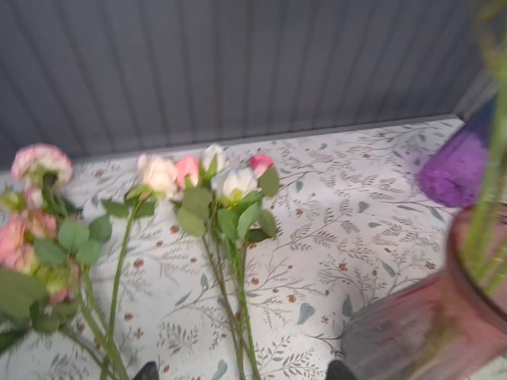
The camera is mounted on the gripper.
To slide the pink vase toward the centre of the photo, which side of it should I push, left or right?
right

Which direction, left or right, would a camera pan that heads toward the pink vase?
right

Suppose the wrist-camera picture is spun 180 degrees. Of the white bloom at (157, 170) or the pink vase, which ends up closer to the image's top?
the pink vase

